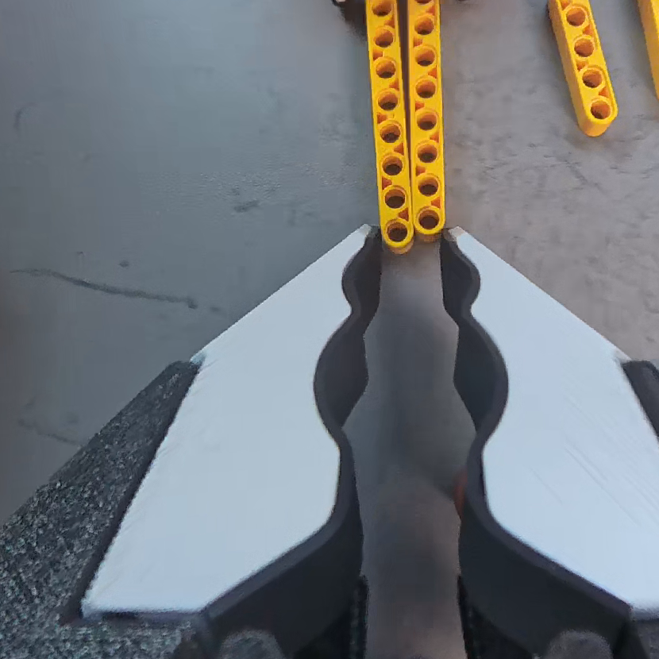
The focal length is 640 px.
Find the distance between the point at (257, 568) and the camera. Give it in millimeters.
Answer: About 69 mm
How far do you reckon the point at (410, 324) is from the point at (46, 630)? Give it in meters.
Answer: About 0.102 m
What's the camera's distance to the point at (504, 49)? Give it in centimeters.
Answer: About 15.4 cm
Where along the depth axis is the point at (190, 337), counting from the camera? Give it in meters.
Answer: About 0.162 m
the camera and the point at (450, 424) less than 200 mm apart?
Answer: Yep
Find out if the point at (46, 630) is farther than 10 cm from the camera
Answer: Nope
